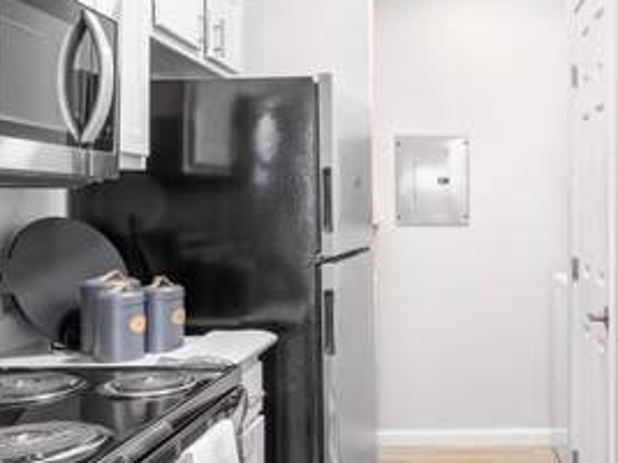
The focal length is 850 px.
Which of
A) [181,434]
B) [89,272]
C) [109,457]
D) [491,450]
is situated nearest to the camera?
[109,457]

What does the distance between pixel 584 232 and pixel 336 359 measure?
1.05 m

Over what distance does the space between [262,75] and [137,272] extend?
1.10 metres

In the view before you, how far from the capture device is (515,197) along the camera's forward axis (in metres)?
4.26

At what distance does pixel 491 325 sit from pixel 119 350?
2.57 metres

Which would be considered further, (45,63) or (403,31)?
(403,31)

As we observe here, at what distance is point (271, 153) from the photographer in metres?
2.45

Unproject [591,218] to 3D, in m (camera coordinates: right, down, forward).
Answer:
(0.96, -0.04, 2.78)

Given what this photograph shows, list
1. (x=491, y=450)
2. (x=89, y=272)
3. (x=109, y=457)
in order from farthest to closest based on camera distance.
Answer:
(x=491, y=450) → (x=89, y=272) → (x=109, y=457)

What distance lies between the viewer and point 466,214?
14.1 ft

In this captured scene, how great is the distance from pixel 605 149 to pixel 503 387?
2.07 m

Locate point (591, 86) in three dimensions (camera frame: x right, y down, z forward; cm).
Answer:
(95, -49, 274)

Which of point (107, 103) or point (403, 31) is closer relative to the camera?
point (107, 103)

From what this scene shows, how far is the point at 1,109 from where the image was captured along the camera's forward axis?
153cm

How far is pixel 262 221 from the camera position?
97.2 inches

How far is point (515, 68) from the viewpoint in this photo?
4.24m

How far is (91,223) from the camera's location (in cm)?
258

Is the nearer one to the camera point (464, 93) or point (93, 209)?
point (93, 209)

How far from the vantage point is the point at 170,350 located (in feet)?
7.25

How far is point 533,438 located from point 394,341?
0.86 metres

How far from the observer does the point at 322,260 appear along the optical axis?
7.98ft

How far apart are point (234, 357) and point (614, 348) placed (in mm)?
1068

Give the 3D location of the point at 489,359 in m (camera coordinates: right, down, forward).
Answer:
(0.92, 0.66, 4.28)
